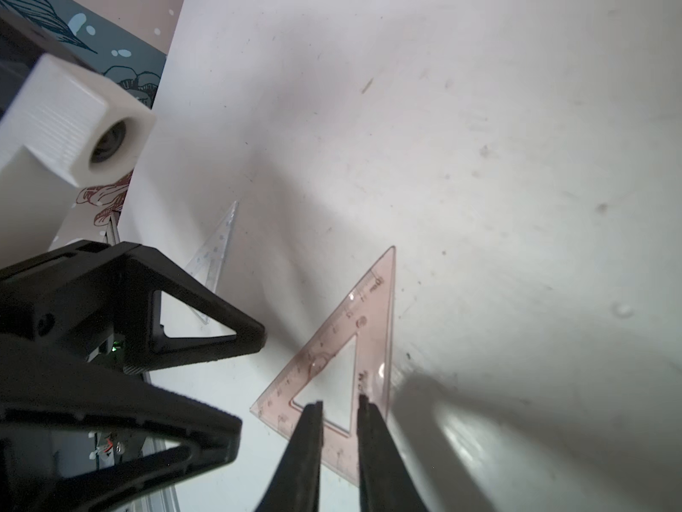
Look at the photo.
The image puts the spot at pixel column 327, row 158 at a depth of 141 mm.
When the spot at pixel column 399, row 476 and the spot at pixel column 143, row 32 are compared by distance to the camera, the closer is the spot at pixel column 399, row 476.
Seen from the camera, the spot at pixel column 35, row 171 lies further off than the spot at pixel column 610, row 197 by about 21 mm.
